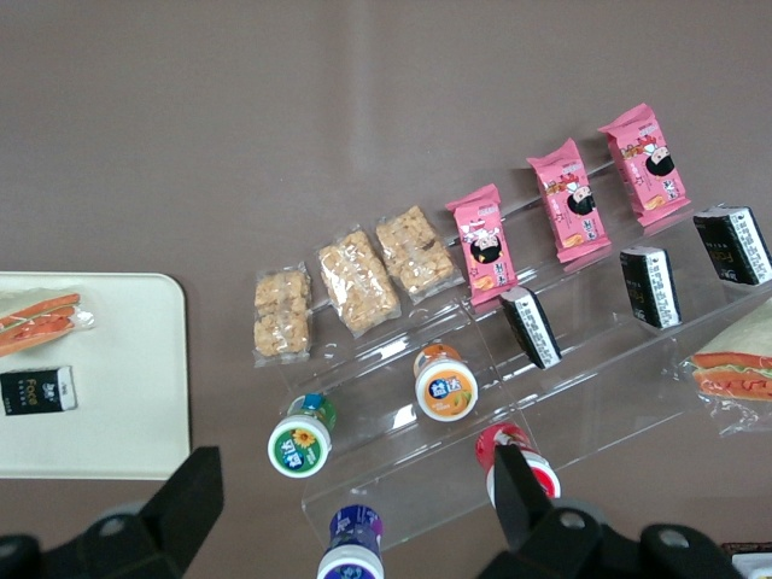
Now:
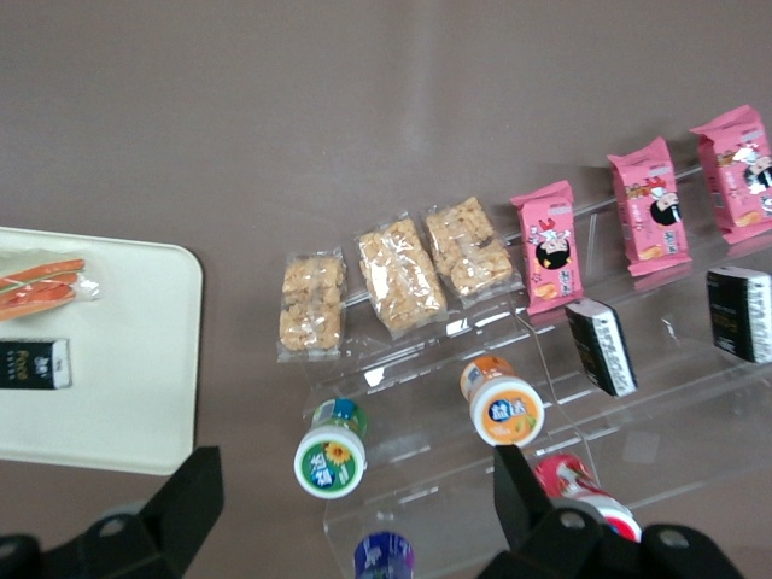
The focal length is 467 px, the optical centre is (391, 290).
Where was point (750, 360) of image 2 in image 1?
[657, 325]
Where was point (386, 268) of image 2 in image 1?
[344, 276]
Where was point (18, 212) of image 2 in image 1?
[18, 257]
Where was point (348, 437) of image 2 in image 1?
[312, 423]
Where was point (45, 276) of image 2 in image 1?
[45, 311]
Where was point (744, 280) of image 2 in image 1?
[643, 257]
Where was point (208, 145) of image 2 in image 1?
[178, 182]
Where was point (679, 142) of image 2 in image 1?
[596, 140]
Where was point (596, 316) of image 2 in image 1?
[518, 300]
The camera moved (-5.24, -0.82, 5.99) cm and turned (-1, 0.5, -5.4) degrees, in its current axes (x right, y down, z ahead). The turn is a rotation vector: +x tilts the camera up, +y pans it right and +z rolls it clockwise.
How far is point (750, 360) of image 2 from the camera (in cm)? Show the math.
Same point in image 1: (657, 325)
Lens distortion: small
Corrected for the turn = (657, 325) rotated by (1, -0.5, 5.4) degrees = (647, 341)
Disparity in x = 647 − 750 = -103 px
Pixels from centre = 647 − 391 = 256 px
Depth = (focal length × move right − pixels from centre × move ahead) ÷ disparity = (467 × (-5.24) − 256 × 5.99) ÷ (-103) = (-2447.08 − 1533.44) ÷ (-103) = -3980.52 ÷ (-103) = 38.6 cm
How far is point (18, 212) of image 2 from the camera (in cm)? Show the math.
Same point in image 1: (18, 257)
Lens distortion: small
Corrected for the turn = (18, 257) rotated by (1, -0.5, 5.4) degrees = (16, 213)
Disparity in x = 16 − 18 = -2 px, too small to triangulate
Depth by eye ≈ 50.8 cm
